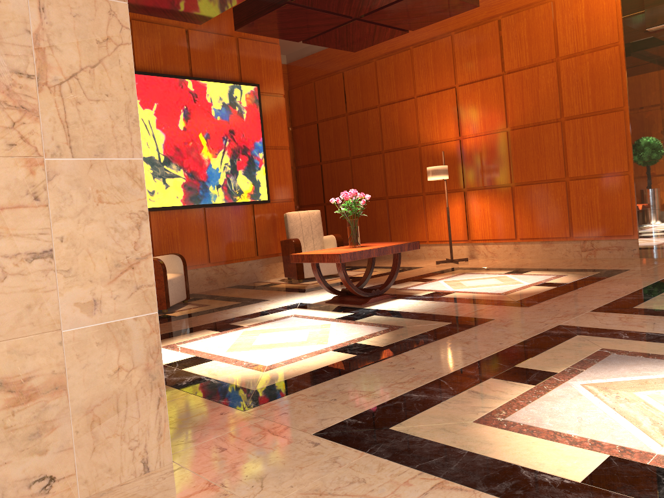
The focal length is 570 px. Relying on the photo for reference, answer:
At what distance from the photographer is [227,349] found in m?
4.13

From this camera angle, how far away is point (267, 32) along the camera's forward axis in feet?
24.2

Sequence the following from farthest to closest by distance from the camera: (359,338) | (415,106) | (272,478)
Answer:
(415,106) > (359,338) > (272,478)

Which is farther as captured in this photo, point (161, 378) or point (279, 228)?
point (279, 228)

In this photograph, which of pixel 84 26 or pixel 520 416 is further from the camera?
pixel 520 416

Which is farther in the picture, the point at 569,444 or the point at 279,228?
the point at 279,228

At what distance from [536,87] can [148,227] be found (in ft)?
22.8

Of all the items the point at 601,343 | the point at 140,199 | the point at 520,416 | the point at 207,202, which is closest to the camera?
the point at 140,199

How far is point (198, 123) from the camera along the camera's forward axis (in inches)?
302

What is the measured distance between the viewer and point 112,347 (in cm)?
211

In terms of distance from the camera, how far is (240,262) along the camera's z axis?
8163mm

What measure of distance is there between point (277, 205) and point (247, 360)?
16.4 feet

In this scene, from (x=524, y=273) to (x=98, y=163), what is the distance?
18.3 ft

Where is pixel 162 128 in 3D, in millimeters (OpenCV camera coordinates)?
(-2159, -1247, 7317)

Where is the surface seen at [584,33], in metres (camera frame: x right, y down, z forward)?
(3.24, -2.47, 7.38)

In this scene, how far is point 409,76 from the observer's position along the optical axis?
9.45m

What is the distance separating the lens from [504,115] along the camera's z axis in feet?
27.2

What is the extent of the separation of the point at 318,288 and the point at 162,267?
1886mm

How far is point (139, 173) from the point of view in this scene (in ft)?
7.23

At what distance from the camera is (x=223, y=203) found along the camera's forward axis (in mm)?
7878

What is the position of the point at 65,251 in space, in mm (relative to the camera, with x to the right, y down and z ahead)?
(-932, 88, 2007)

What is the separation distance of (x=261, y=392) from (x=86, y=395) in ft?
3.83

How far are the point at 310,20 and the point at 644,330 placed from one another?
5.18 metres
